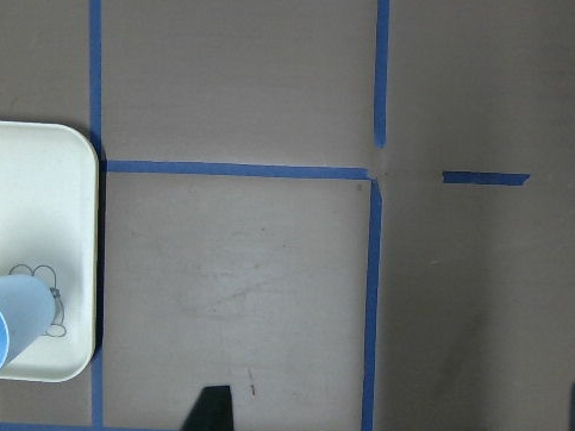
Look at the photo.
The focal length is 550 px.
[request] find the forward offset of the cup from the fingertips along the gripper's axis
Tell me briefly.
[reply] Roughly 25.6 cm ahead of the tips.
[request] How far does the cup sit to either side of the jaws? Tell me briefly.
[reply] About 27.7 cm left, I think.
